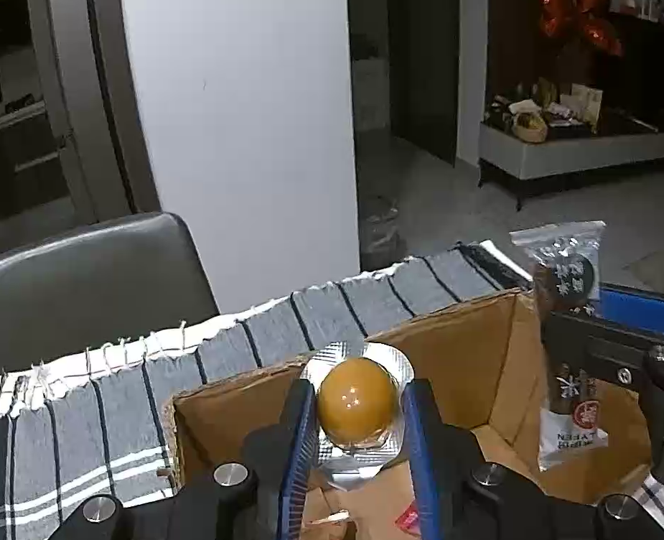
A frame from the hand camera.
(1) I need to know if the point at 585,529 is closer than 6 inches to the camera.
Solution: yes
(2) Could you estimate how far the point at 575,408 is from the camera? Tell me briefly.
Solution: Close to 5.7 inches.
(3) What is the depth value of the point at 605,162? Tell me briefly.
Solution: Close to 88.5 inches.
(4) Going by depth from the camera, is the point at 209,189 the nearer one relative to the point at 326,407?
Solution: no
